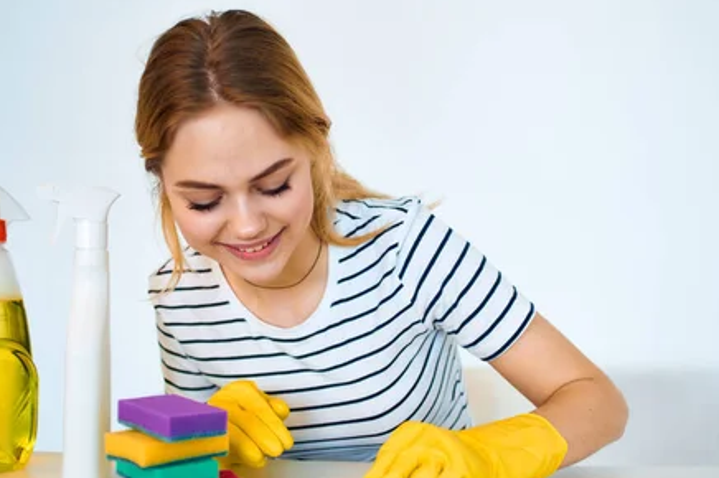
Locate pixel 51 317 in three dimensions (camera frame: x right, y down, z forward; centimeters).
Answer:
(-70, 18, 214)

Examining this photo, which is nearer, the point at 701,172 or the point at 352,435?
the point at 352,435

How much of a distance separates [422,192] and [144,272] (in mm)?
665

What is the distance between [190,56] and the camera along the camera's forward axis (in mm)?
1002

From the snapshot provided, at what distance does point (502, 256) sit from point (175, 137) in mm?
1143

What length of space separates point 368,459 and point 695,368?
0.82 metres

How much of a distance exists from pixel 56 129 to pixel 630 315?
1335mm

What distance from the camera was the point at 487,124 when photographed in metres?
2.01

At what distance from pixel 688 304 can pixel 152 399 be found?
4.58ft

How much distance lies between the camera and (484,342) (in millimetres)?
1073

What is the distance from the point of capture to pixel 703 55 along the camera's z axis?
1.91 meters

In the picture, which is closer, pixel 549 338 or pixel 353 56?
pixel 549 338

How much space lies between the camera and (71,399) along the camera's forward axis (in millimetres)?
813

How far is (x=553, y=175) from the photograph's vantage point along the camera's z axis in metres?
1.98

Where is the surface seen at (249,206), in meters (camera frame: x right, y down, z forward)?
(-0.11, -0.03, 0.97)

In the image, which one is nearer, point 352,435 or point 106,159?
point 352,435

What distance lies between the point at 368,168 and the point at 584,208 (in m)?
0.48

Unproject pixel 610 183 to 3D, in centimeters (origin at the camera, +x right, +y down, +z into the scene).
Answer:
(54, -12, 195)

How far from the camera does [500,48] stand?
200 cm

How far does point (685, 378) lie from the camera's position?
5.59 ft

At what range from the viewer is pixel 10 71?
2.12 m
